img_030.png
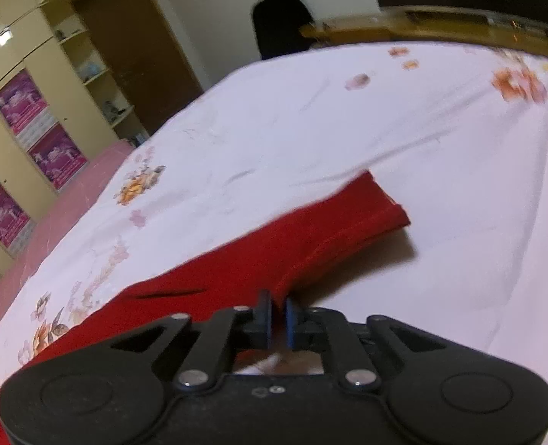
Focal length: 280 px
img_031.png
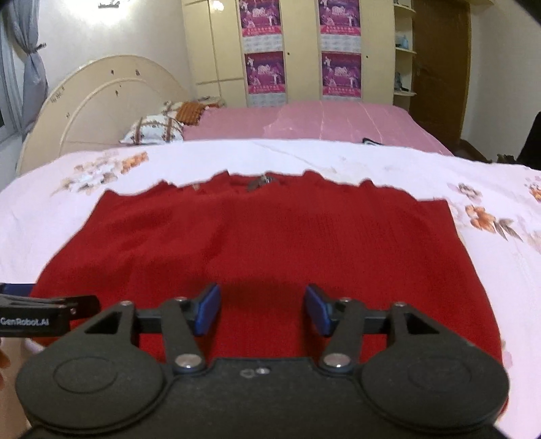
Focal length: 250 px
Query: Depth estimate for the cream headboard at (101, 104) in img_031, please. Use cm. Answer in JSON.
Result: {"estimate_cm": 122.2}
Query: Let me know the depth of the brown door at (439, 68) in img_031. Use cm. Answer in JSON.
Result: {"estimate_cm": 197.9}
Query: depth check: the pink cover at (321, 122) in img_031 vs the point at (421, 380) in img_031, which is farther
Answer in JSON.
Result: {"estimate": "pink cover at (321, 122) in img_031"}
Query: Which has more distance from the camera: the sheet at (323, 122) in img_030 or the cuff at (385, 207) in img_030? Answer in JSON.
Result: {"estimate": "sheet"}
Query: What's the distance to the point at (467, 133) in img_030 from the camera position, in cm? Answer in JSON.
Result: {"estimate_cm": 17.5}
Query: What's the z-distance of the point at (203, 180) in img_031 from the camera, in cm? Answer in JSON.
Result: {"estimate_cm": 37.0}
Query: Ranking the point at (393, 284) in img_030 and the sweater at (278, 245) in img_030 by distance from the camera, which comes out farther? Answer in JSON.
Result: {"estimate": "sweater at (278, 245) in img_030"}
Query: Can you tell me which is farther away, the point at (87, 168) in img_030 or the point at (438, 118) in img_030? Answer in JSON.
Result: {"estimate": "point at (87, 168) in img_030"}
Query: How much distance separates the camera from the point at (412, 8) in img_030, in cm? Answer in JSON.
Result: {"estimate_cm": 93.4}
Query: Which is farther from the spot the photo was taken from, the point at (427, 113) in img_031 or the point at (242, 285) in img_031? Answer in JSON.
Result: {"estimate": "point at (427, 113) in img_031"}
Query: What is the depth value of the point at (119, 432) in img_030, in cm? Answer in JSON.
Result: {"estimate_cm": 3.7}
